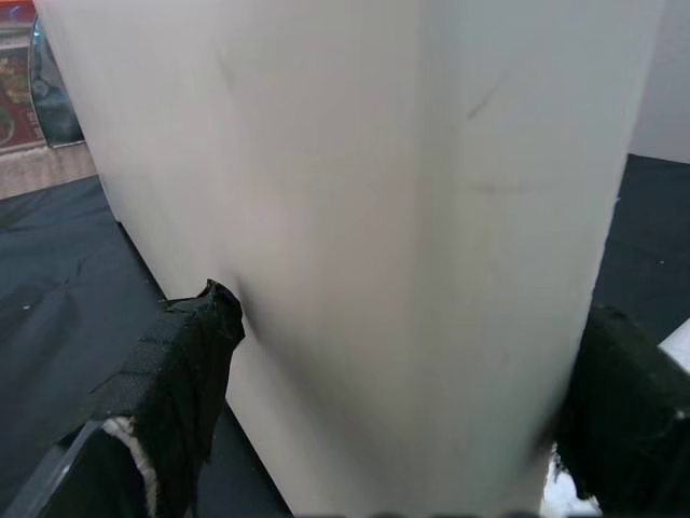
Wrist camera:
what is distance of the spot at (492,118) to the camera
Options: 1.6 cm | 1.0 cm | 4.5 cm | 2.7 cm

4.5 cm

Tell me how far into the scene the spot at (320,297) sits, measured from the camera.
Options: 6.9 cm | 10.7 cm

6.9 cm

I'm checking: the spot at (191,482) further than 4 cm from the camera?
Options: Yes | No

Yes

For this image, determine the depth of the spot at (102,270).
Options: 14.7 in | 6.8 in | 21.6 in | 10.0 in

14.7 in

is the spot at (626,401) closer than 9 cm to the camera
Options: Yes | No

Yes

